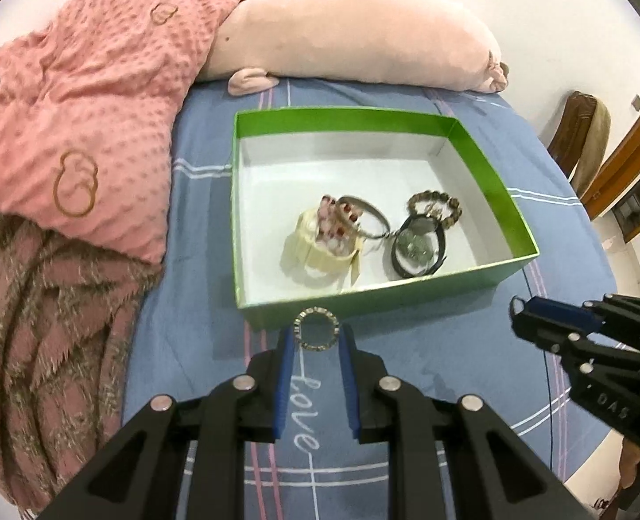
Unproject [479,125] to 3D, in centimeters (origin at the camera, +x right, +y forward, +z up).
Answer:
(31.6, 42.5, 26.8)

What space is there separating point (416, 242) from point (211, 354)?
215 millimetres

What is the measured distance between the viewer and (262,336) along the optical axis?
0.719 feet

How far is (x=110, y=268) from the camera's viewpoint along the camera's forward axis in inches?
7.44

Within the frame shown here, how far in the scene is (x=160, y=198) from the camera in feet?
0.757

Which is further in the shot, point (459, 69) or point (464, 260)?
point (459, 69)

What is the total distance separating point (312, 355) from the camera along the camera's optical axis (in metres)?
0.217

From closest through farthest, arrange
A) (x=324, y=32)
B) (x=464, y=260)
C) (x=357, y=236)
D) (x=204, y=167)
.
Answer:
(x=357, y=236) < (x=464, y=260) < (x=204, y=167) < (x=324, y=32)

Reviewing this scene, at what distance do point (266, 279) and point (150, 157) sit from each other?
17.5 centimetres

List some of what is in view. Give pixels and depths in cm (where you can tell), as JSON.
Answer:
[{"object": "brown bead bracelet", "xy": [436, 206]}, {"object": "cream bangle", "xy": [315, 249]}, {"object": "pink plush pillow", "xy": [358, 34], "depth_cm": 32.9}, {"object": "plaid scarf", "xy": [35, 348]}, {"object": "green box", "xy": [487, 180], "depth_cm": 26.2}, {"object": "sheet", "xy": [208, 255], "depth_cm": 24.7}]

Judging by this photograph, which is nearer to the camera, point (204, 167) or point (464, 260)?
point (464, 260)

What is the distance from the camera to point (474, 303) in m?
0.253

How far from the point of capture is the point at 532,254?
210 millimetres

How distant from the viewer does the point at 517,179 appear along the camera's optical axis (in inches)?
14.31

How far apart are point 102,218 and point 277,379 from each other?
194mm

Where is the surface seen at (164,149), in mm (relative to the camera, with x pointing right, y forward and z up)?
(-177, 256, 127)

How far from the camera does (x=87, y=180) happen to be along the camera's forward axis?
0.150 meters
